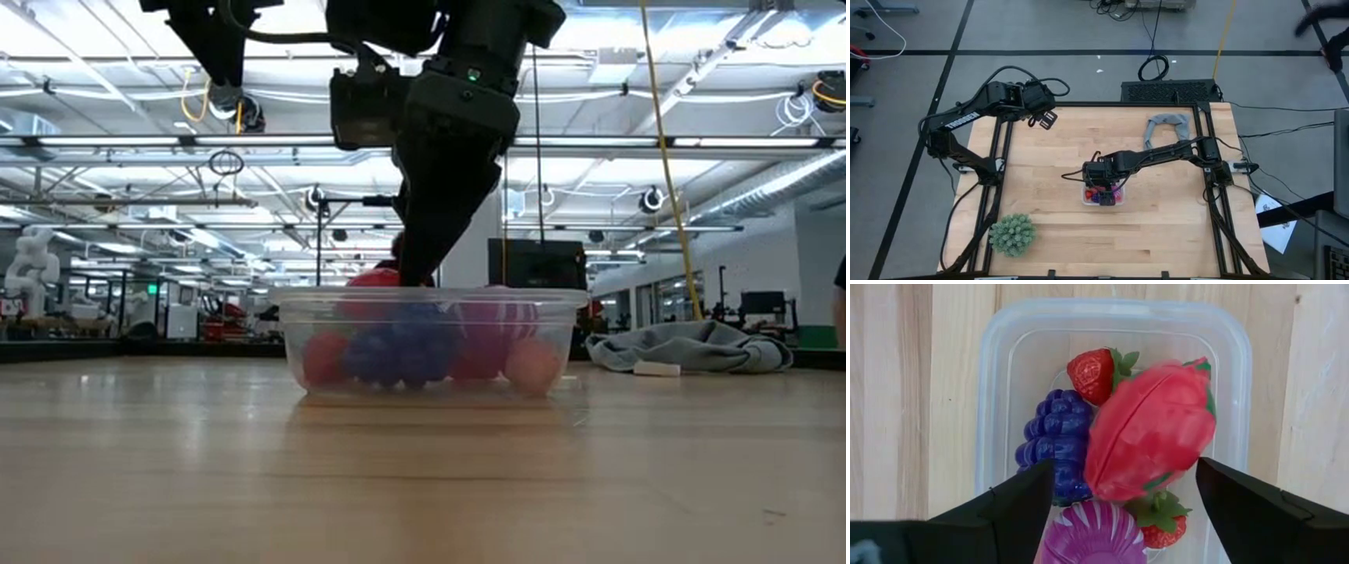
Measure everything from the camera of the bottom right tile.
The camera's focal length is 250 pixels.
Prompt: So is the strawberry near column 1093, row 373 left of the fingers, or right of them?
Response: Left.

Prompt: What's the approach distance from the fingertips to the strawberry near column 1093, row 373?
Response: 4 centimetres.

